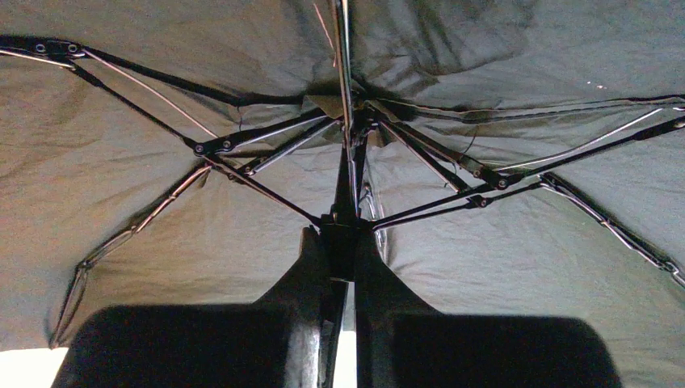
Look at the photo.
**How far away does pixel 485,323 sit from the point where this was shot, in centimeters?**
About 3.3 cm

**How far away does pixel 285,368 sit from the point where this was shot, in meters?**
About 0.034 m

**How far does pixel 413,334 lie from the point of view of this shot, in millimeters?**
About 33 mm

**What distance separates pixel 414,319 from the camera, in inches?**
About 1.4 in

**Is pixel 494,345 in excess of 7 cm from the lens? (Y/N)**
N

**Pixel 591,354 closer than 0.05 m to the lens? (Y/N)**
Y

